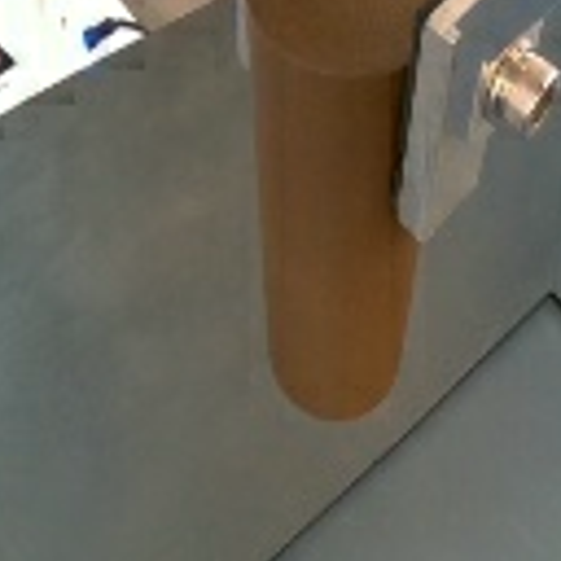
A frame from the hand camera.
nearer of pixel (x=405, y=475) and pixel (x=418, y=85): pixel (x=418, y=85)
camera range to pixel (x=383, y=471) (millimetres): 394
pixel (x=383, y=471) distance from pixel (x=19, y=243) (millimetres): 216
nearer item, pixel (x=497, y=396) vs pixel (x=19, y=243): pixel (x=19, y=243)
